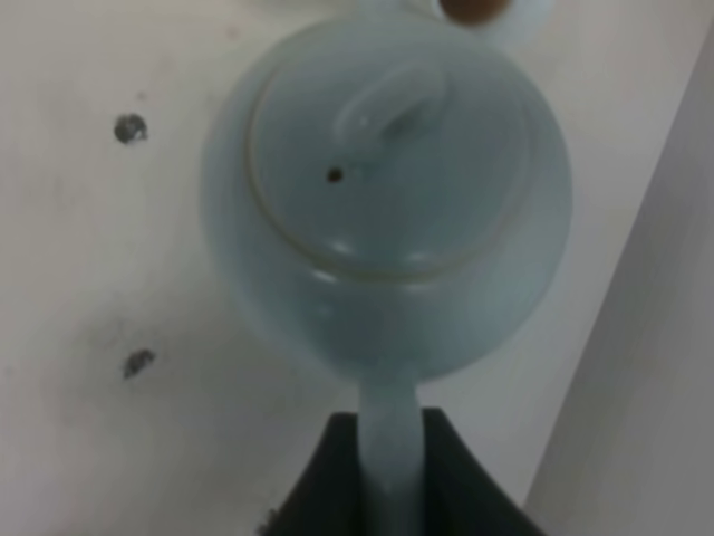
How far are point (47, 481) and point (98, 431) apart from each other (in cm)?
2.4

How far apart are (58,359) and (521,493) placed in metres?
0.30

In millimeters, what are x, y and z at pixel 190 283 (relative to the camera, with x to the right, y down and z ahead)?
(-59, 5, 235)

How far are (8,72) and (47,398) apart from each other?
10.4 cm

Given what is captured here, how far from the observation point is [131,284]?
0.22 m

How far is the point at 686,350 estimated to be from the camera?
1.249ft

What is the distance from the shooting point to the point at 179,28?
0.20 metres

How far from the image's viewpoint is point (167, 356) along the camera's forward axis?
24.2 cm

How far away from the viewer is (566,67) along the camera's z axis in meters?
0.29

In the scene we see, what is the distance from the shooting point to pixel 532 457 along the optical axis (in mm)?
409

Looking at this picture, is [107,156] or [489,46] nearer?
[107,156]

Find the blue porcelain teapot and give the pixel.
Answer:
[385,213]

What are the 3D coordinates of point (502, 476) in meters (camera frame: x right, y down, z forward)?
(0.083, 0.121, 0.400)

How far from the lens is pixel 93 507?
0.25 meters

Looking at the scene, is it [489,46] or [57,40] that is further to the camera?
[489,46]

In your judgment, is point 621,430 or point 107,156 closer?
point 107,156

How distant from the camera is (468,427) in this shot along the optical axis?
14.22 inches

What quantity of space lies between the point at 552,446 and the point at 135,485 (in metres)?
0.27
